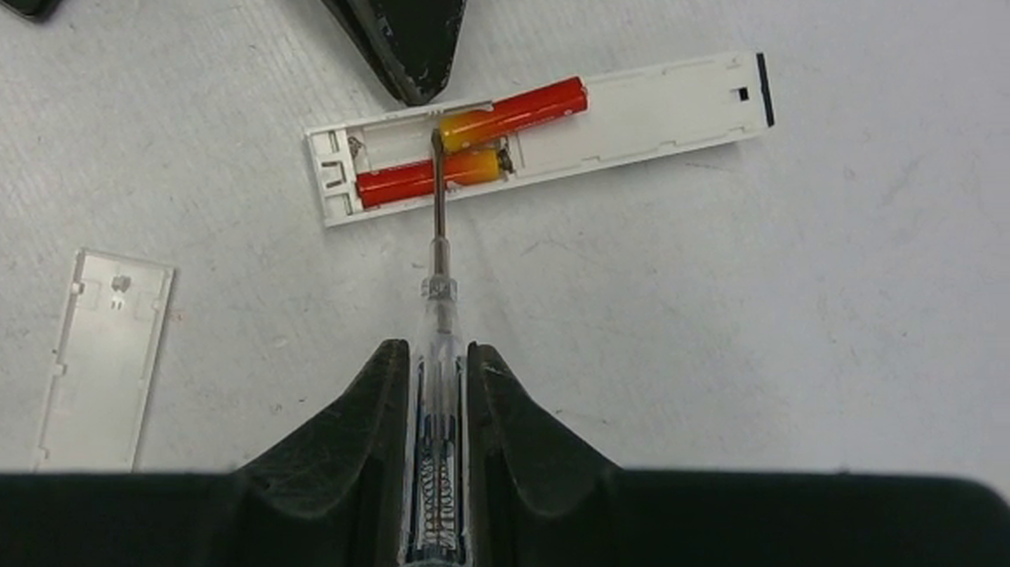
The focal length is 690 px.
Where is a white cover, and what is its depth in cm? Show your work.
Pixel: (105, 359)
Edges: (55, 357), (152, 378)
Apparent span = √((152 − 55)² + (378 − 357)²) = 99 px
Physical span ≈ 2.9 cm
Distance from the camera = focal length × physical span / apparent span = 690 × 2.9 / 99 = 20.2 cm
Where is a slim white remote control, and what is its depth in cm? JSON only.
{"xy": [628, 119], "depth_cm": 22.8}
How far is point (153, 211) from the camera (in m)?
0.208
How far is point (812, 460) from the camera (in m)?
0.260
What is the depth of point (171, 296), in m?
0.210
